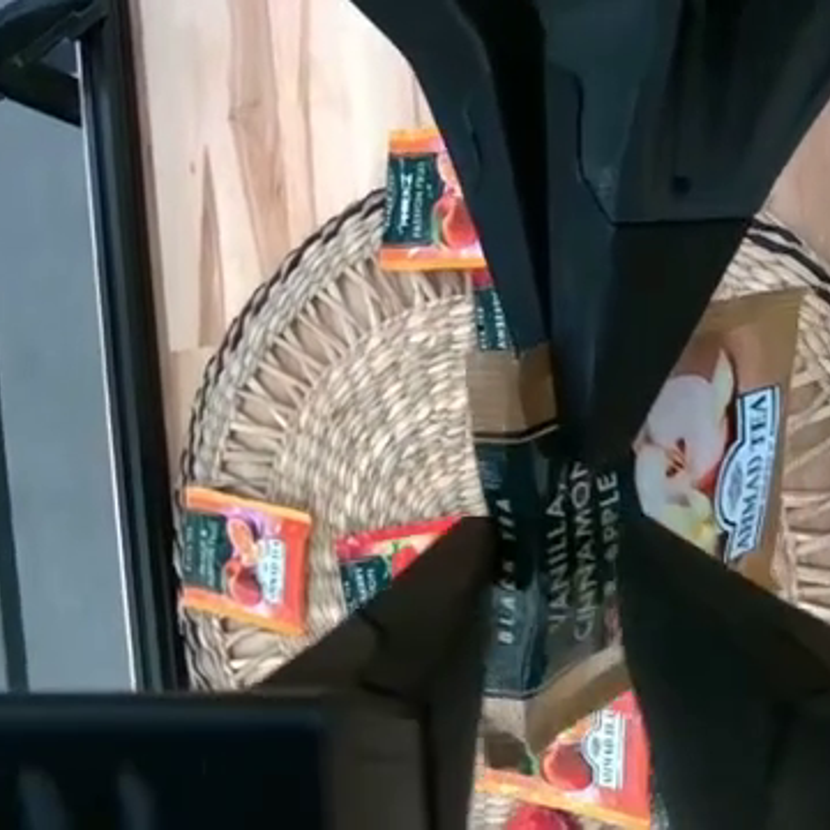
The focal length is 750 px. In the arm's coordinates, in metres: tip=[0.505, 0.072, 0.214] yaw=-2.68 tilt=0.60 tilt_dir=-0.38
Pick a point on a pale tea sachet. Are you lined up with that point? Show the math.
Pale tea sachet: pixel (669, 494)
Where the gripper would land if lowered vertically: (557, 552)
Error right in the picture ~ 0.012 m
Error up in the picture ~ 0.009 m
Picture right, in the arm's axes = (cos(yaw), sin(yaw)) = (cos(-2.68), sin(-2.68)) = (-0.895, -0.445)
Picture up, in the arm's axes = (-sin(yaw), cos(yaw)) = (0.445, -0.895)
Move = error right * picture right + error up * picture up = 0.012 * (-0.895, -0.445) + 0.009 * (0.445, -0.895) = (-0.007, -0.013) m
Goal = tip + move = (0.505, 0.072) + (-0.007, -0.013) = (0.498, 0.059) m
Distance to move = sqrt((-0.007)**2 + (-0.013)**2) = 0.015 m
Lined up (within 0.02 m)? 0.015 < 0.02, so yes
